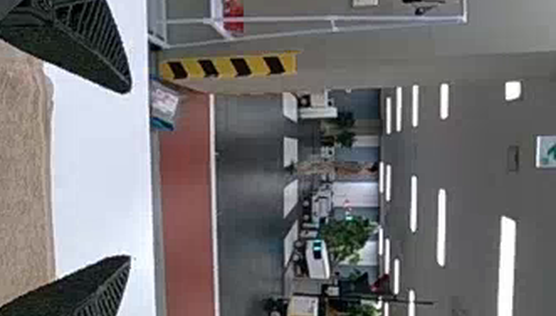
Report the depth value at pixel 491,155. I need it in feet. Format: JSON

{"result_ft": 13.5}

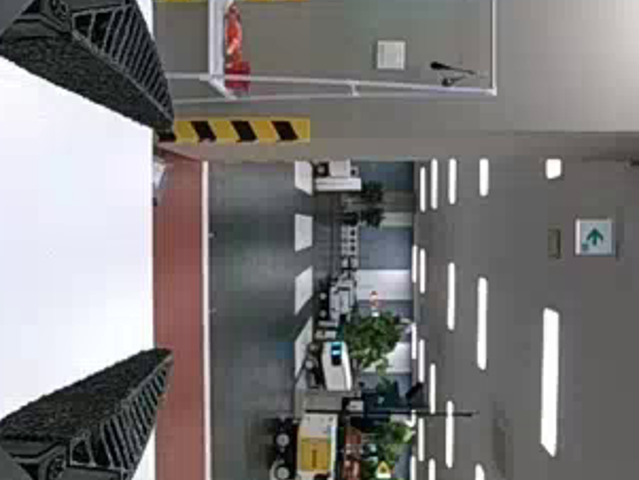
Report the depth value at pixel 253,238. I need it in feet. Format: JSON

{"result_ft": 14.7}

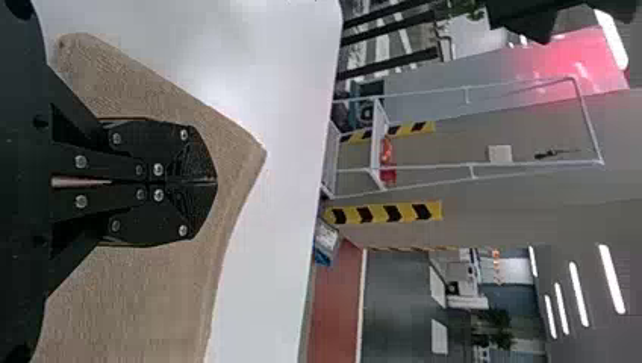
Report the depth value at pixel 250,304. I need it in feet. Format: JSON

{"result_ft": 1.2}

